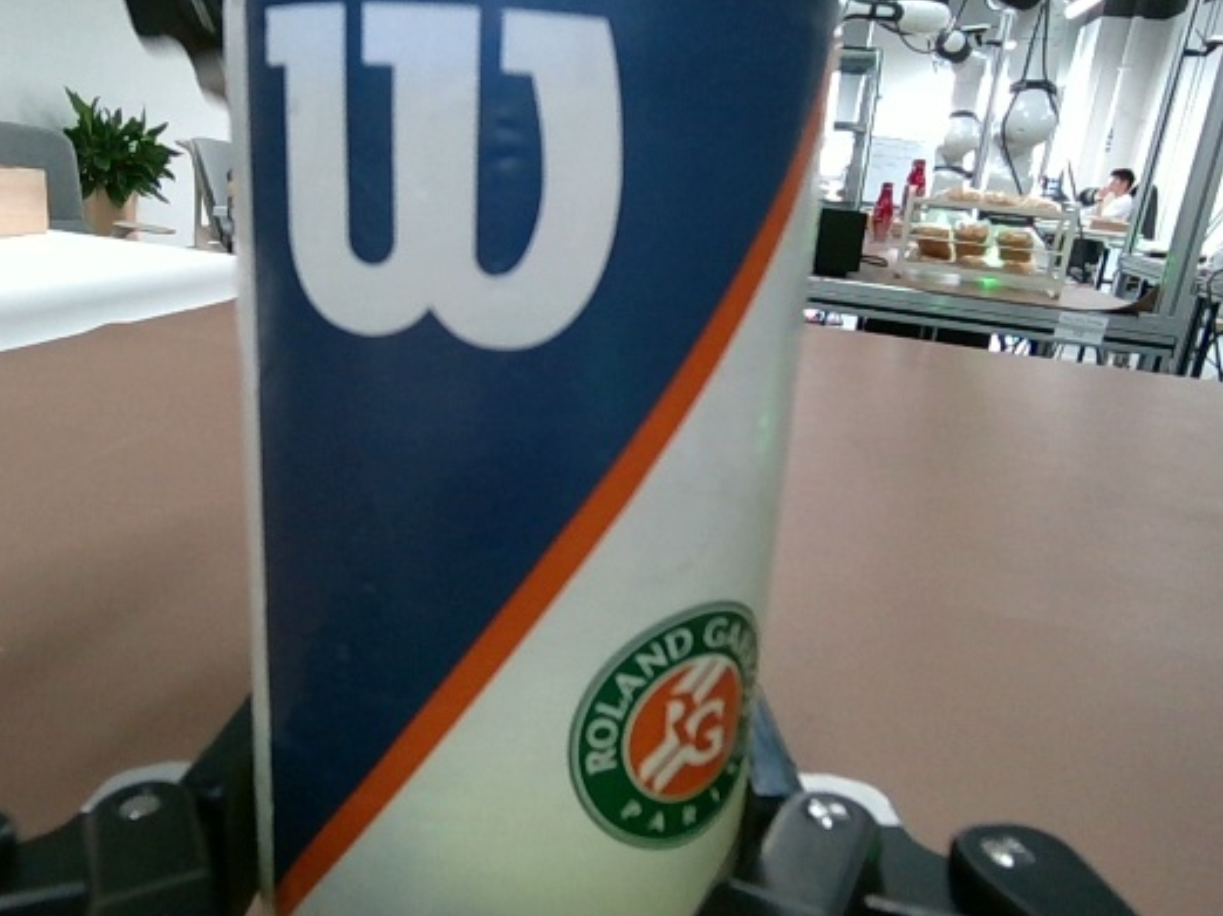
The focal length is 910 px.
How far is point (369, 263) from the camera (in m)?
0.076
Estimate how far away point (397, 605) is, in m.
0.083
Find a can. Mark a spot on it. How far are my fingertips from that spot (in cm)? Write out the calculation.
Where the fingertips would meet: at (510, 747), depth ~ 16.4 cm
Can: at (525, 55), depth ~ 7.0 cm
Ahead = object depth - fingertip depth = 7.0 - 16.4 = -9.4 cm
Right of the fingertips ~ 0.7 cm
Down from the fingertips ~ -8.9 cm
Total distance = sqrt(ahead**2 + right**2 + down**2) = sqrt((-9.4)**2 + 0.7**2 + (-8.9)**2) = 13.0 cm
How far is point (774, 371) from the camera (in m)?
0.087
